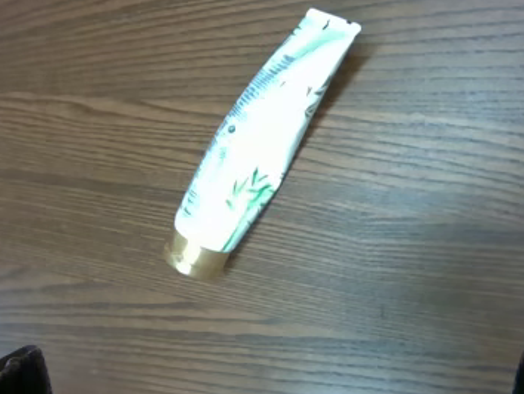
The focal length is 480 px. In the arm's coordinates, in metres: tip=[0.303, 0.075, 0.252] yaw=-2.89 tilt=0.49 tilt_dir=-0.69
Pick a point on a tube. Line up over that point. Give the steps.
Tube: at (247, 157)
Spot straight below the gripper: (390, 235)
Gap right in the picture ≈ -0.095 m
Gap up in the picture ≈ 0.054 m
Picture right, in the arm's axes = (cos(yaw), sin(yaw)) = (cos(-2.89), sin(-2.89)) = (-0.969, -0.249)
Picture up, in the arm's axes = (-sin(yaw), cos(yaw)) = (0.249, -0.969)
Move = gap right × picture right + gap up × picture up = -0.095 × (-0.969, -0.249) + 0.054 × (0.249, -0.969) = (0.106, -0.029) m
New position = tip + move = (0.303, 0.075) + (0.106, -0.029) = (0.409, 0.046) m
Distance to move = √(0.106² + (-0.029)²) = 0.110 m
Lined up already (within 0.02 m)? 0.110 ≥ 0.02, so no
